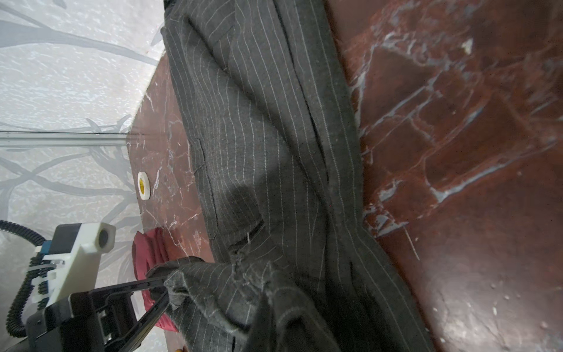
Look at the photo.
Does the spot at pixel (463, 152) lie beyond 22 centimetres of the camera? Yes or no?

no

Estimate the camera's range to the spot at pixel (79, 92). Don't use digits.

forty-six centimetres

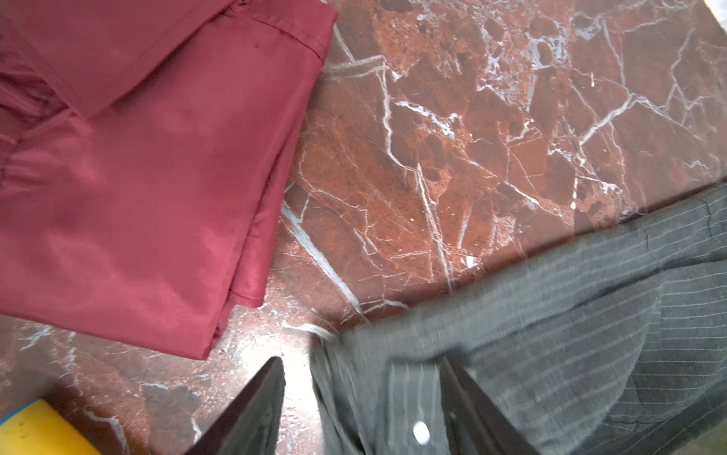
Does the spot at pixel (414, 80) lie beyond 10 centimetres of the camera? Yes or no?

yes

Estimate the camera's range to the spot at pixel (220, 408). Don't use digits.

eighteen centimetres

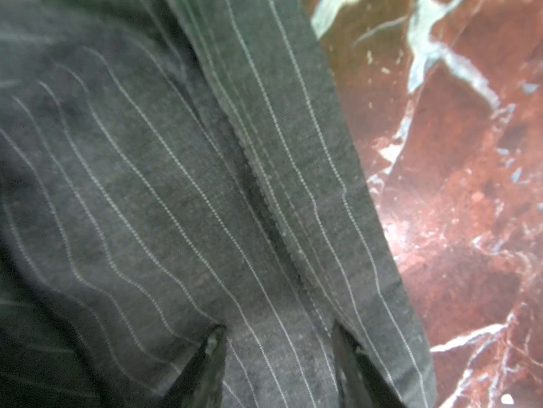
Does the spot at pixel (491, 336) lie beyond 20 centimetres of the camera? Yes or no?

no

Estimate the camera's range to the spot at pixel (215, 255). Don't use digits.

eight centimetres

